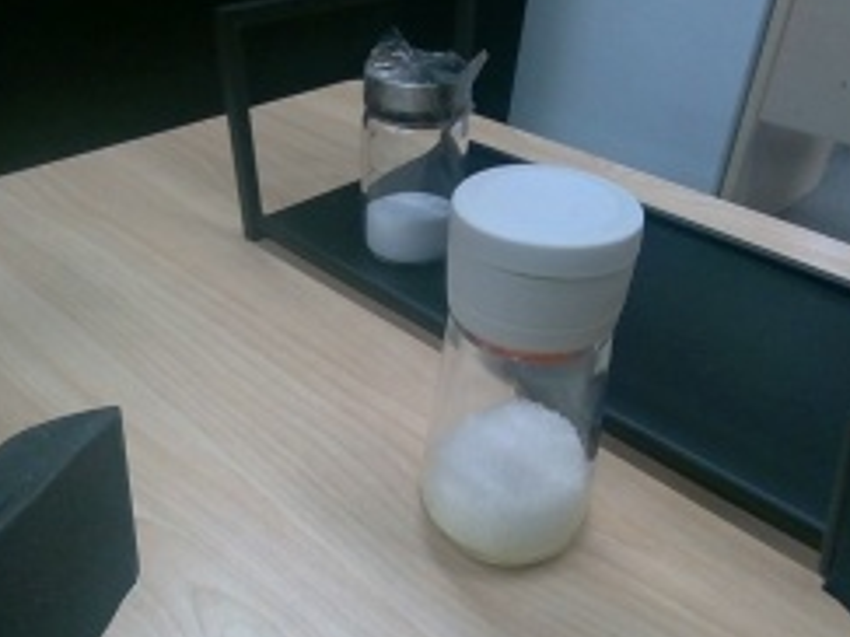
| physical length of the bottle @ column 543, row 222 (centimetres) | 14.5 |
| lens-to-bottle @ column 543, row 222 distance (centimetres) | 22.2 |
| the bottle @ column 543, row 222 est. width (centimetres) | 5.4 |
